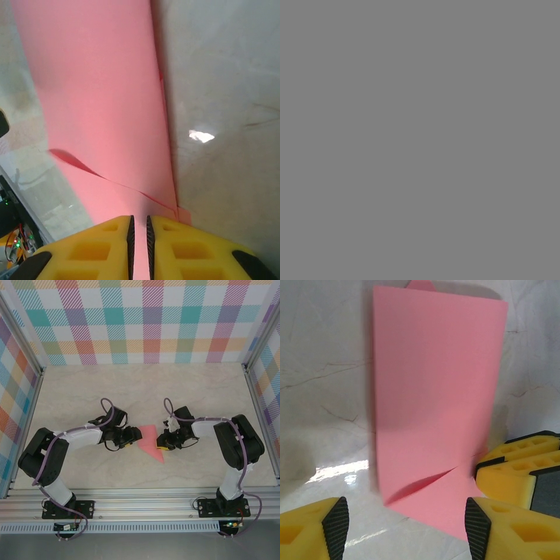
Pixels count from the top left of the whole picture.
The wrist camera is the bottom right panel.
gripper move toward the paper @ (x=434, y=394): 16 millimetres right, 27 millimetres up, 57 millimetres forward
